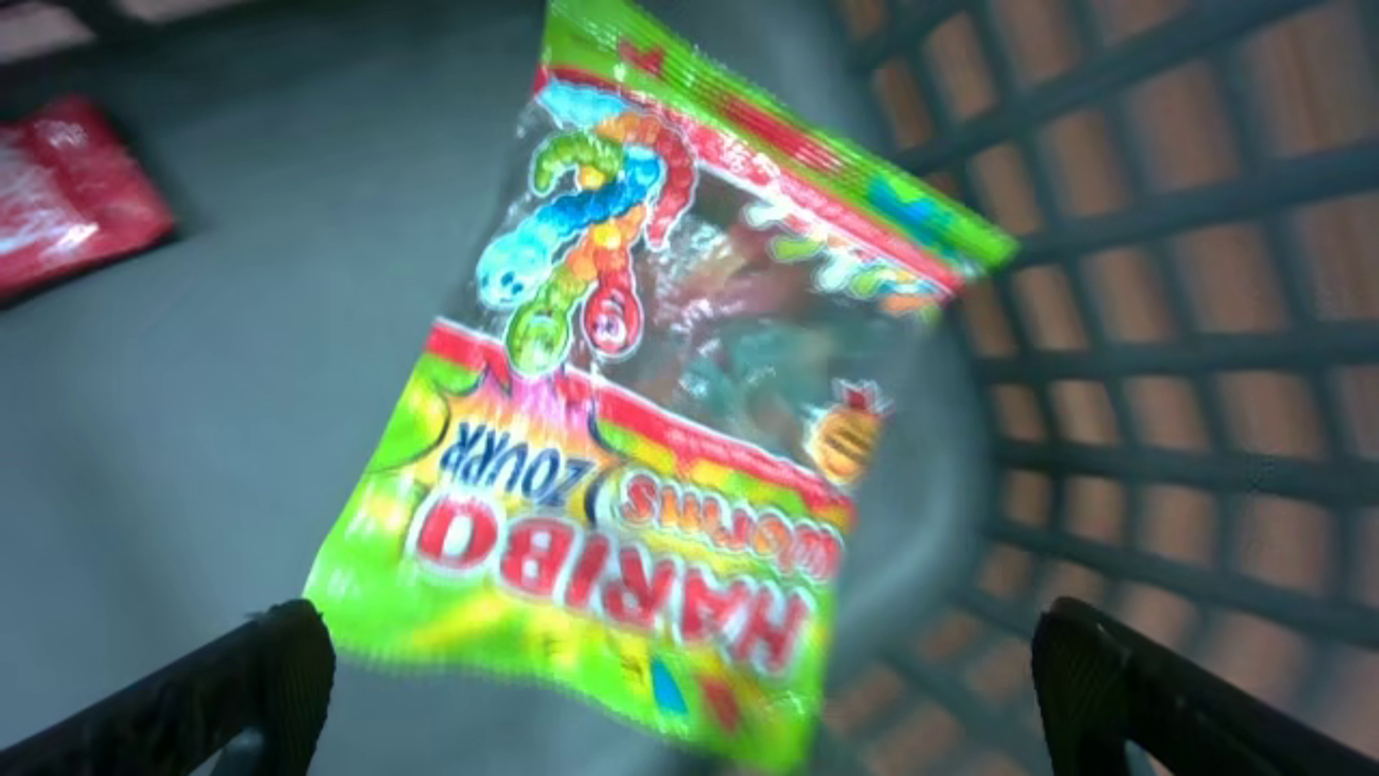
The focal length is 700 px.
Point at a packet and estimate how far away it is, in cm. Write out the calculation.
Pixel: (587, 539)
Edges: (551, 679), (789, 118)
Apparent span = √((789 - 551)² + (679 - 118)²) = 609 px
Real span ≈ 16.3 cm
Distance = focal length · real span / apparent span = 700 · 16.3 / 609 = 18.7 cm
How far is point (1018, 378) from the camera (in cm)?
21.0
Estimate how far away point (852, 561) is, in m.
0.22
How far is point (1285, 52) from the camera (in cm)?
12.4
